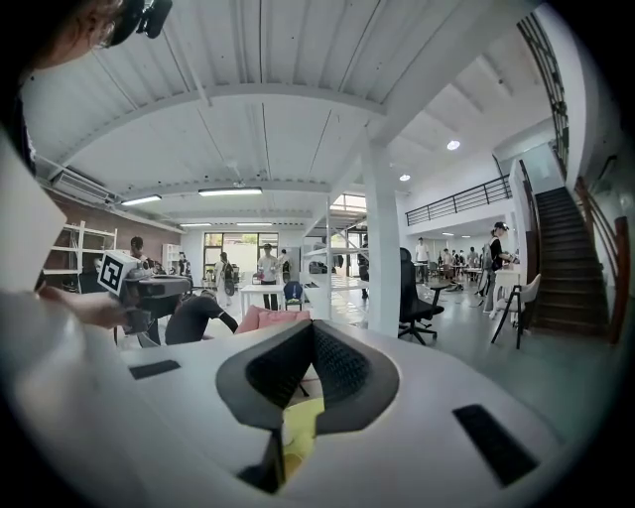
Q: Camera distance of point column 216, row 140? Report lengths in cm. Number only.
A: 155.7
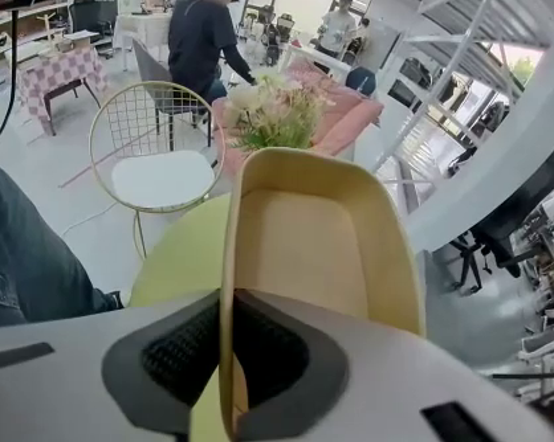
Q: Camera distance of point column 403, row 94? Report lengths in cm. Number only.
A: 437.4
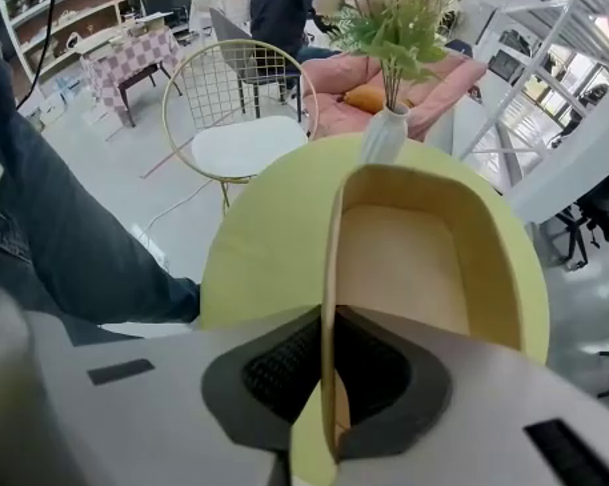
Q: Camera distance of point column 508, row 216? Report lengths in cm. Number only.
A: 29.2
